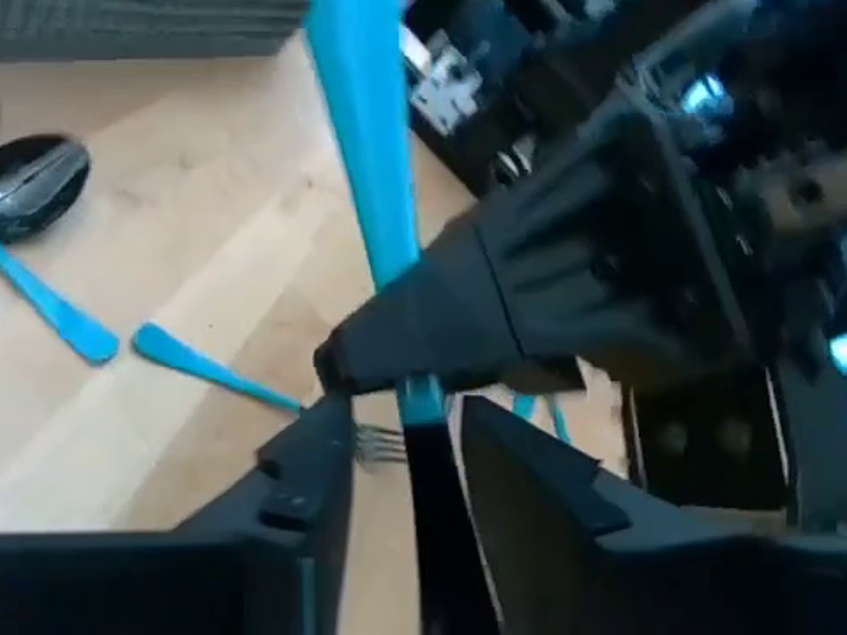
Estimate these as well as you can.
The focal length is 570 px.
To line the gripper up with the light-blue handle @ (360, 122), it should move 1.0 cm to the left and 5.4 cm up.
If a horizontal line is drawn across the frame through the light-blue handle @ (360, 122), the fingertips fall below it.
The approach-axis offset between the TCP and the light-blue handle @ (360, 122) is 0.7 cm.
